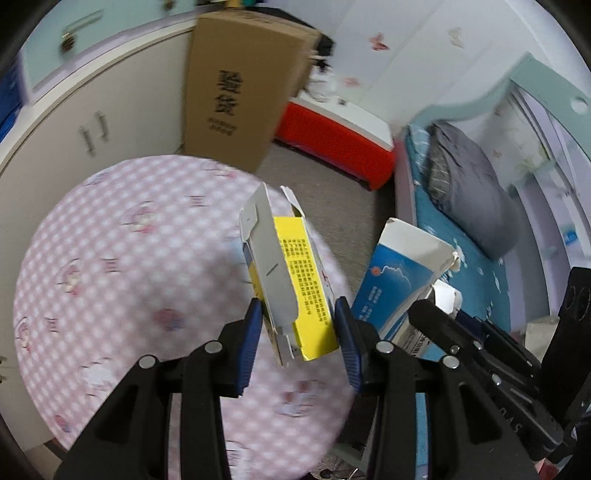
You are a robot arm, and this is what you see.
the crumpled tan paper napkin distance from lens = No crumpled tan paper napkin in view.
